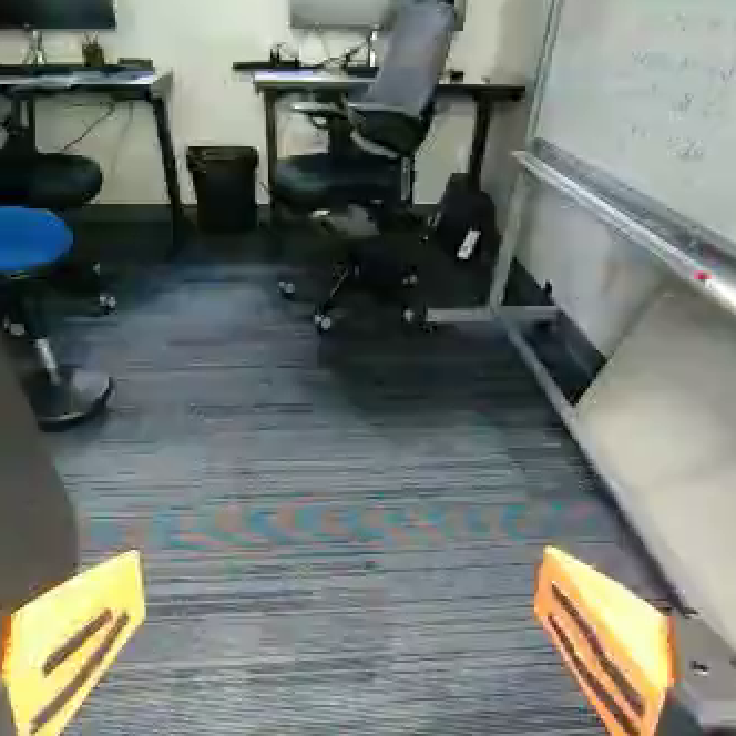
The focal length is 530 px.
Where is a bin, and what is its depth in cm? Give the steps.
Location: (227, 171)
Opposite edges: (196, 189), (253, 189)
Apparent size = 253 - 196 = 57 px
Actual size ≈ 30.4 cm
Depth = focal length · actual size / apparent size = 530 · 30.4 / 57 = 282.7 cm
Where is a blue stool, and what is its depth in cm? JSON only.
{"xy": [14, 244], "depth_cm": 131.7}
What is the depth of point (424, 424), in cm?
168.4
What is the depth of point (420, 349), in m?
2.030
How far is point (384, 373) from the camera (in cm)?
189.6
